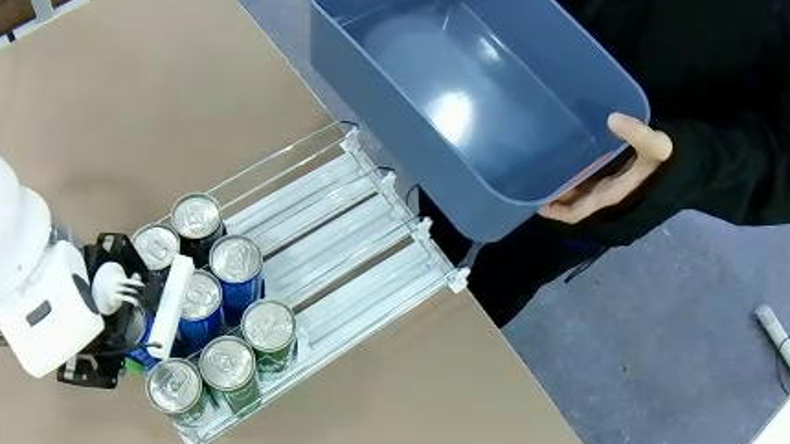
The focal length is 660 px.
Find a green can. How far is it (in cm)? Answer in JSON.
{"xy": [226, 358], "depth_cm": 59.4}
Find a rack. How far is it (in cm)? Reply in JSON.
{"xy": [353, 261], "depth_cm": 78.9}
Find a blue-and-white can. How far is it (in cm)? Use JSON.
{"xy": [234, 261], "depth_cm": 62.5}
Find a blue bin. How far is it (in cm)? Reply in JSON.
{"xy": [471, 74], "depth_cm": 61.5}
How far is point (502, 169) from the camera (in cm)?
59.2
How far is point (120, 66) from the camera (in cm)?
83.8
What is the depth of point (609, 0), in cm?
56.5
